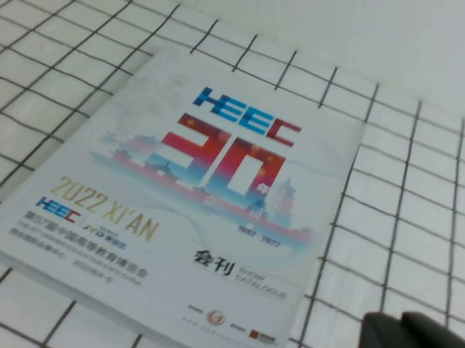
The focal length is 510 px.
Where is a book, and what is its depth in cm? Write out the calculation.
Location: (179, 216)
Endpoints: (72, 136), (314, 261)
Apparent size = √((314 - 72)² + (261 - 136)²) = 272 px
Physical size ≈ 21.7 cm
Depth = focal length · physical size / apparent size = 510 · 21.7 / 272 = 40.7 cm
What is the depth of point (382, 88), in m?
0.581
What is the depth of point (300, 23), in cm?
57.1
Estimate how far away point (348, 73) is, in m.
0.588
